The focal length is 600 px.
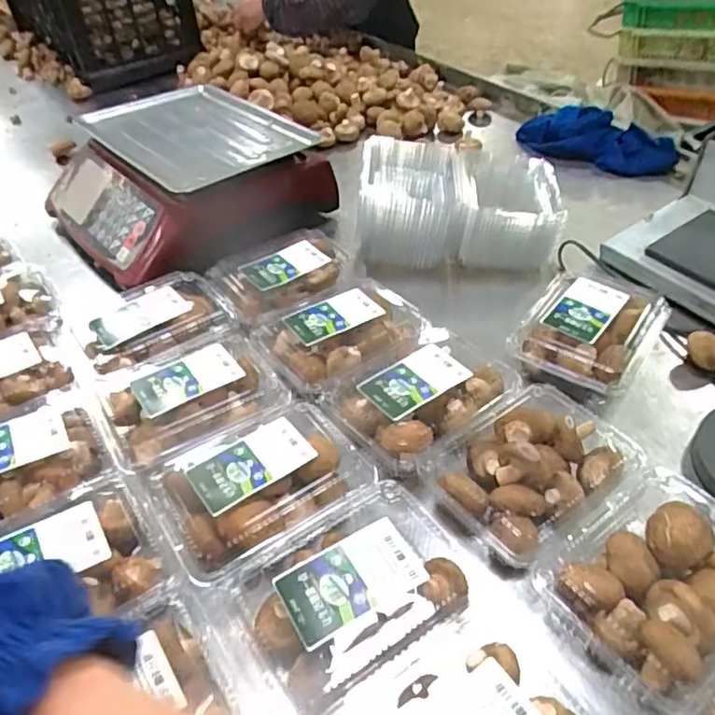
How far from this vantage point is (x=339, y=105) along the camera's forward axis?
1.188m

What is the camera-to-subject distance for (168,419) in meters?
0.572

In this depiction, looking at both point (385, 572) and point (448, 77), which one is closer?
point (385, 572)

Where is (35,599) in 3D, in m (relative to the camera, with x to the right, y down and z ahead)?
(-0.145, 0.109, 0.272)

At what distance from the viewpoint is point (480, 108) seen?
1.190 m

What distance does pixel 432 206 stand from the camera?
0.748 m

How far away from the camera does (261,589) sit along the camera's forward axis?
464 mm

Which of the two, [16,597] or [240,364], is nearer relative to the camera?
[16,597]

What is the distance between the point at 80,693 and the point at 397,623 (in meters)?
0.229

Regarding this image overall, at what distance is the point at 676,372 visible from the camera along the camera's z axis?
26.08 inches

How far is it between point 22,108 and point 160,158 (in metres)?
0.759

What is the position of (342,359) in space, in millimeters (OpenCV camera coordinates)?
(-16, 2, 631)

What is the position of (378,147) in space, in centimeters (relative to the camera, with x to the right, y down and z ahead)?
(2.9, -29.5, 84.3)

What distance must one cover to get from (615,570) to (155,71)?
1.525 metres

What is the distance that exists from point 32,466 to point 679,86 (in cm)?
199.9

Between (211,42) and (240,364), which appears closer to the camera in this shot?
(240,364)

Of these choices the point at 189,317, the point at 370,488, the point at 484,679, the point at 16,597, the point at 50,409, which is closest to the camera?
the point at 16,597

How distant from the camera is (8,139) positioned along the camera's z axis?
1.288m

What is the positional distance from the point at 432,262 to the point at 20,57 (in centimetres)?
159.6

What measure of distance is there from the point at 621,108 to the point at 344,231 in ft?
4.369

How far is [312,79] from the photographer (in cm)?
119.1

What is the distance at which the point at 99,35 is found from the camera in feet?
4.611

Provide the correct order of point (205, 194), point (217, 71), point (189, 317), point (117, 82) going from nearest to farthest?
point (189, 317) < point (205, 194) < point (217, 71) < point (117, 82)
